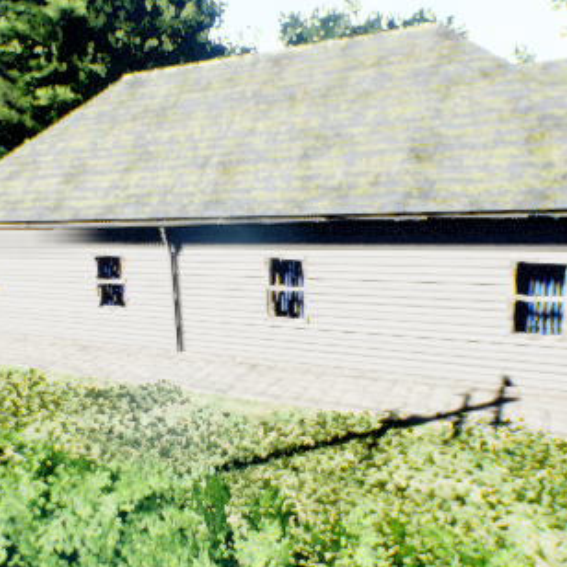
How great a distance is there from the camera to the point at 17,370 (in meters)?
13.6

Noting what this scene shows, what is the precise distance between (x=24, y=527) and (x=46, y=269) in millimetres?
12457

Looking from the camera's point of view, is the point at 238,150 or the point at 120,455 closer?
the point at 120,455

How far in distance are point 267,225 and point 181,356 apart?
13.5ft

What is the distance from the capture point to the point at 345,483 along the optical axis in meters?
8.41

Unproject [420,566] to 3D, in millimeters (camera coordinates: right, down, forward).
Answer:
(984, 2096, 4468)

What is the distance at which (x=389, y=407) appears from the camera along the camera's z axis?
11249 mm

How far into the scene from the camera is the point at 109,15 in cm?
6650

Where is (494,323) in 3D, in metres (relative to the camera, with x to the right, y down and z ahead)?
(4.01, 0.80, 12.19)

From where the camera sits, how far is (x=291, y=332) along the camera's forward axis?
13761 mm

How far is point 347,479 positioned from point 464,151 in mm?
7444

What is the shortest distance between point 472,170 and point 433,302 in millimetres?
2718

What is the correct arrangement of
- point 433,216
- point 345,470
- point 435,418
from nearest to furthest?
1. point 345,470
2. point 435,418
3. point 433,216

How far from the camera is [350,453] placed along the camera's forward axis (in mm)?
9437

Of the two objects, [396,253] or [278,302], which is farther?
[278,302]

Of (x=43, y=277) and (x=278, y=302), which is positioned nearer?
(x=278, y=302)

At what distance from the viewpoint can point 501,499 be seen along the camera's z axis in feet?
26.8

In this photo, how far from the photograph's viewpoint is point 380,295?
42.3 feet

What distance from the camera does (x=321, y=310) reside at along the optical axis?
13402mm

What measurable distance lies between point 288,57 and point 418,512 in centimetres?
1364

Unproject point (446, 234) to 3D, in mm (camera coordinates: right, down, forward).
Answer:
(3097, -935, 12192)

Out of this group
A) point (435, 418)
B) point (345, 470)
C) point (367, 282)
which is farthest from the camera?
point (367, 282)

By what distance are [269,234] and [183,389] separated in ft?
13.1
